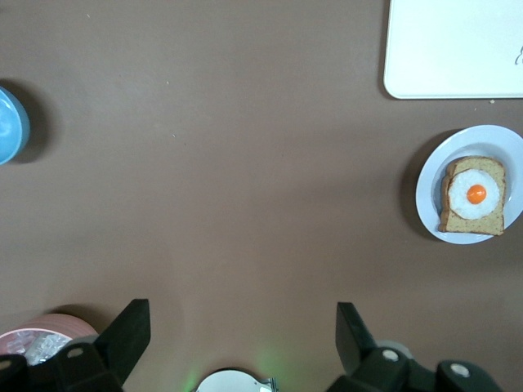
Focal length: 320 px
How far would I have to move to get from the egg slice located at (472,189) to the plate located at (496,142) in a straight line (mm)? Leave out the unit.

90

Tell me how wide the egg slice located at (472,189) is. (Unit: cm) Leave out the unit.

9.1

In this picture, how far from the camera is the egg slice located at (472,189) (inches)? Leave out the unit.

21.9

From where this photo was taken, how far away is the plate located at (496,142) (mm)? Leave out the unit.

547

